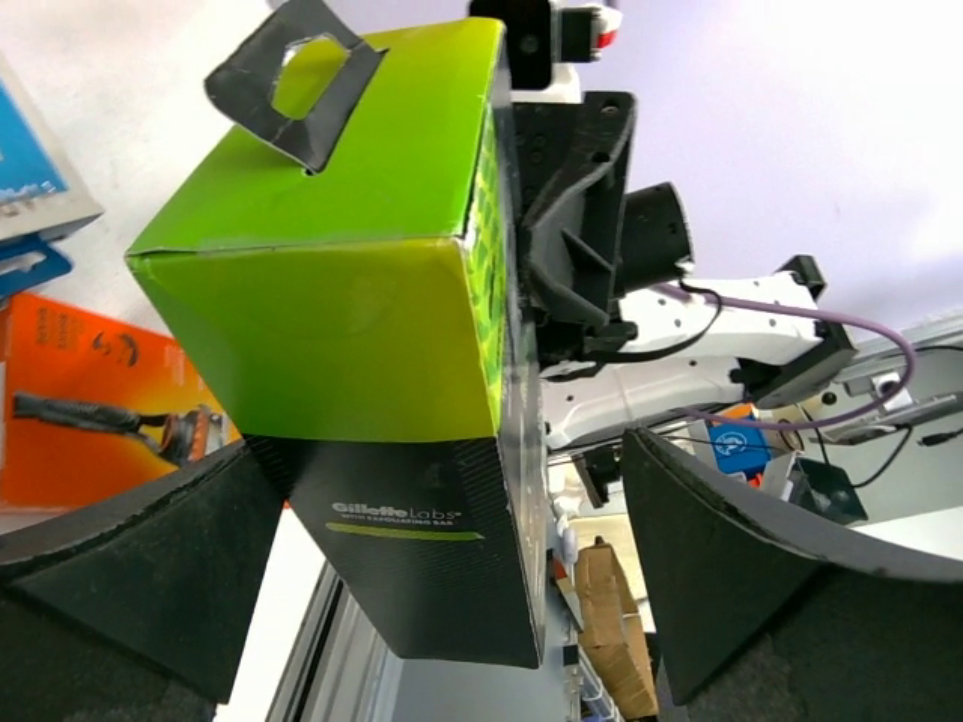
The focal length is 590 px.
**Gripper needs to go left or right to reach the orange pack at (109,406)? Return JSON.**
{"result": "left"}

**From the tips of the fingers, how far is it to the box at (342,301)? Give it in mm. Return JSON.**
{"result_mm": 69}

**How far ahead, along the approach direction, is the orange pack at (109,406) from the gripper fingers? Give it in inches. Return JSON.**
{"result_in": 3.3}

